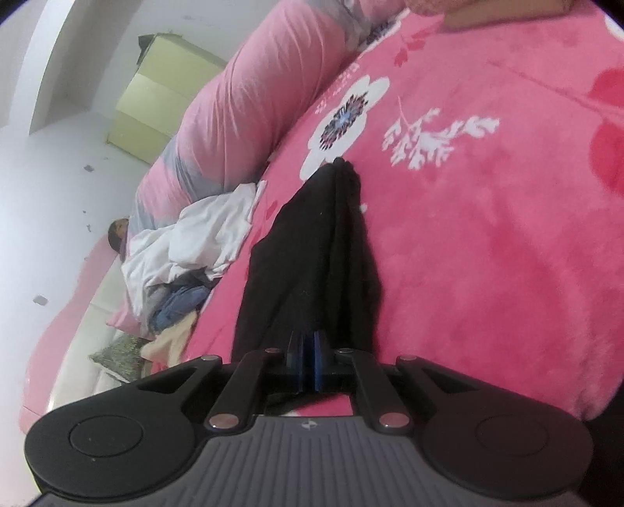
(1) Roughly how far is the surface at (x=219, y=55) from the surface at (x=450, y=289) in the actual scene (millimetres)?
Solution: I'd say 2744 mm.
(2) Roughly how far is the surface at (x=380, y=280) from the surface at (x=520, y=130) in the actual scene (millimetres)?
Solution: I'd say 151 mm.
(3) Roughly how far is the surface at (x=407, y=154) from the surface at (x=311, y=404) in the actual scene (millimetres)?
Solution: I'd say 233 mm.
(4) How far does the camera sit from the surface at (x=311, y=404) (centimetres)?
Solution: It's about 20.3 cm away.
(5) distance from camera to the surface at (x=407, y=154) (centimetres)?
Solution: About 25.0 cm from the camera.
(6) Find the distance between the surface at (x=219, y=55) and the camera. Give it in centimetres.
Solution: Approximately 196.1 cm.
